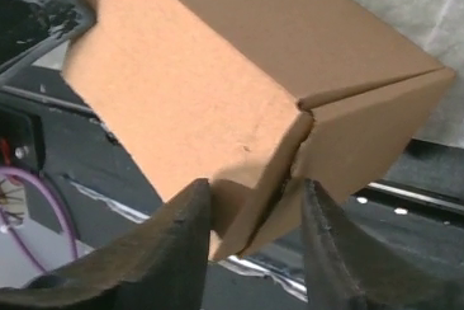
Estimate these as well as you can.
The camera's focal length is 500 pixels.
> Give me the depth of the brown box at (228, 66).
It's about 14.3 cm away.
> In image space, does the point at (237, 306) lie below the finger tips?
Yes.
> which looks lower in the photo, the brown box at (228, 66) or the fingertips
In the photo, the fingertips appear lower than the brown box at (228, 66).
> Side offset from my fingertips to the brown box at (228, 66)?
Estimate: 0.8 cm to the left.
